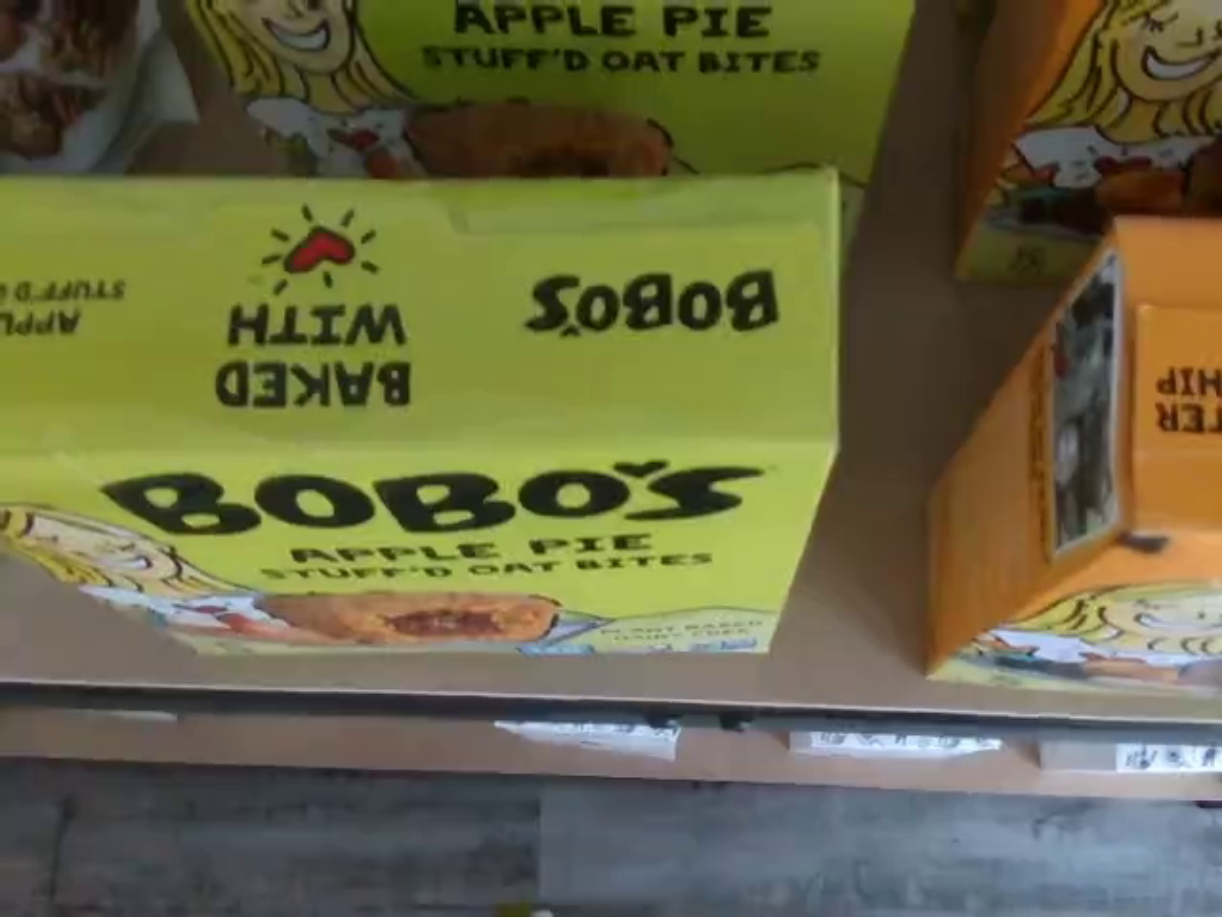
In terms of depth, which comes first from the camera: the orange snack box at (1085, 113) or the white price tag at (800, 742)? orange snack box
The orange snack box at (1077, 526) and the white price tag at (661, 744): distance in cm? 65.8
